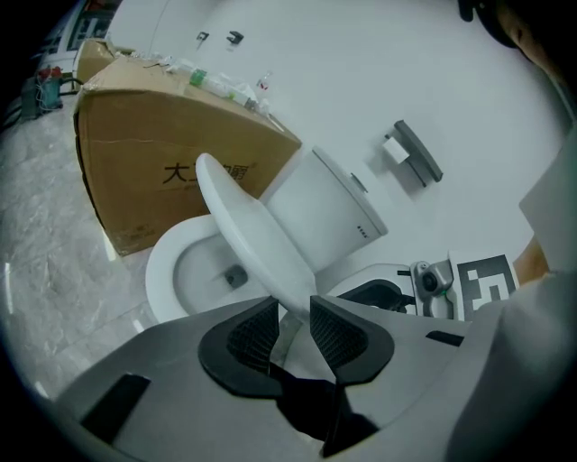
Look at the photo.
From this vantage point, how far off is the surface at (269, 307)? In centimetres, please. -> Roughly 8.5 centimetres from the viewpoint.
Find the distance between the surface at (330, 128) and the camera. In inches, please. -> Looks like 22.2 inches.
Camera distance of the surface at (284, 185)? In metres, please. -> I'd say 0.483 metres.
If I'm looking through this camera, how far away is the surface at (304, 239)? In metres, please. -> Its depth is about 0.484 metres.
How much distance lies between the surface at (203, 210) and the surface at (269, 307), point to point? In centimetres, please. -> Around 65.0 centimetres.
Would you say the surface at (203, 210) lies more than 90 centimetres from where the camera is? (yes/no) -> No.
